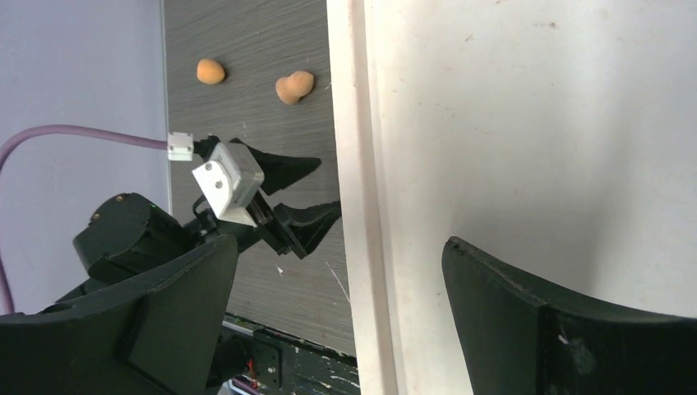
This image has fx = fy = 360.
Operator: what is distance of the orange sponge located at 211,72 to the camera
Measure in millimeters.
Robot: about 585 mm
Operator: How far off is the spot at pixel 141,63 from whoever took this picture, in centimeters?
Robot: about 77.7 cm
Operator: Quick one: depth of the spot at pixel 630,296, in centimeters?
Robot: about 12.0 cm
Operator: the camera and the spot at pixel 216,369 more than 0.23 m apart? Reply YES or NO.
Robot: YES
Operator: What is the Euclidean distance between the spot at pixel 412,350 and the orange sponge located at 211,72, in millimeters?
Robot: about 568 mm
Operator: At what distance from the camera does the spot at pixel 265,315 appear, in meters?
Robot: about 0.587 m
